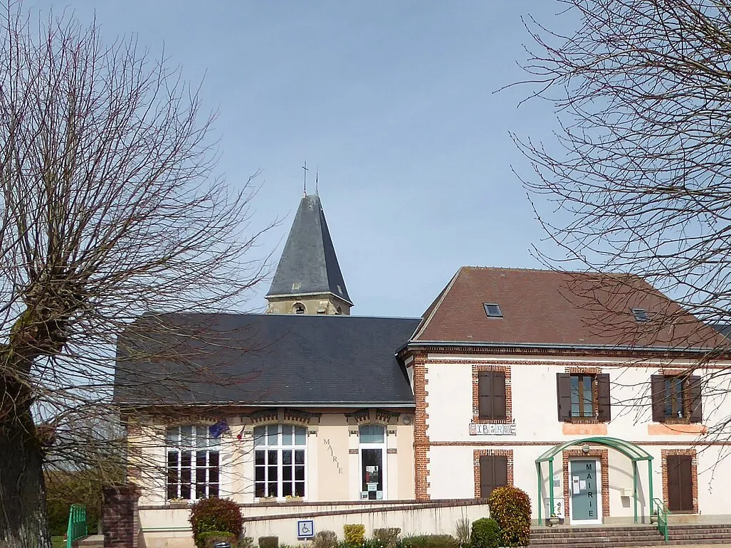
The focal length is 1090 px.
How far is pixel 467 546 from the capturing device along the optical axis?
24710 millimetres

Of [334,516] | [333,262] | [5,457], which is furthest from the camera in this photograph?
[333,262]

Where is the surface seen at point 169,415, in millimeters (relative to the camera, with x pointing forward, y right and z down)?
(15072, -2666, 1952)

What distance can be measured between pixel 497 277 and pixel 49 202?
21799 millimetres

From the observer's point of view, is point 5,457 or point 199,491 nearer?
point 5,457

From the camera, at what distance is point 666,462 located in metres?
30.2

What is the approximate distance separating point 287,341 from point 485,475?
691 cm

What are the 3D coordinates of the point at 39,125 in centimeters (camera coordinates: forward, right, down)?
(1264, -362, -164)

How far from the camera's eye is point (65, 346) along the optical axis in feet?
42.1

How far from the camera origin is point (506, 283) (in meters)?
32.7

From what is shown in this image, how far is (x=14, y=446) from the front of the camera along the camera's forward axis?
42.9 ft

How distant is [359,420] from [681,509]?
9581 millimetres

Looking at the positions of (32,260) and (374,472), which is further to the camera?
(374,472)

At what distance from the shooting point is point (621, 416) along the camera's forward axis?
29662 mm

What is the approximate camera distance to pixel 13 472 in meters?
13.1

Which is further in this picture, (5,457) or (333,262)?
(333,262)

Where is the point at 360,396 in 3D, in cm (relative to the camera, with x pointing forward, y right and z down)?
(2946, -12, 334)

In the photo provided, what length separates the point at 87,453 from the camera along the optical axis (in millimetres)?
13744

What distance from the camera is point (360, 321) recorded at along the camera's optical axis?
33.3 metres

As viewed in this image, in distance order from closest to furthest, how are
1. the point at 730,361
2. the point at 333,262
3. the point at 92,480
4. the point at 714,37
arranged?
1. the point at 714,37
2. the point at 730,361
3. the point at 92,480
4. the point at 333,262

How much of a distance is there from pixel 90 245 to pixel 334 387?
17609 mm

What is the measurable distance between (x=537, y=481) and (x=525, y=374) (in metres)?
2.99

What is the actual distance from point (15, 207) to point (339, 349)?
19751 millimetres
